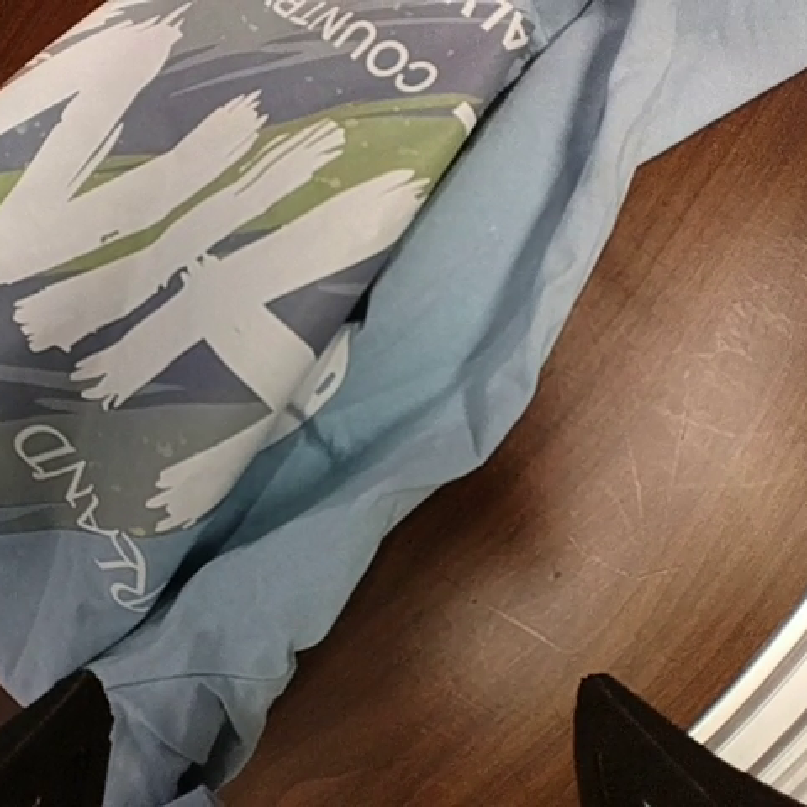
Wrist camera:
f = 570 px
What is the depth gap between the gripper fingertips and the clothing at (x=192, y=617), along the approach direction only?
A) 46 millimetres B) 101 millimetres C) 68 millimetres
A
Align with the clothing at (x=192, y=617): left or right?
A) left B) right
A
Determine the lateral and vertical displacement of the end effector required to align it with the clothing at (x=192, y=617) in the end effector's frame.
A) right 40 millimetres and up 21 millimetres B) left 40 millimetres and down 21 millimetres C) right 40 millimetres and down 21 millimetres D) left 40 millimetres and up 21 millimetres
B
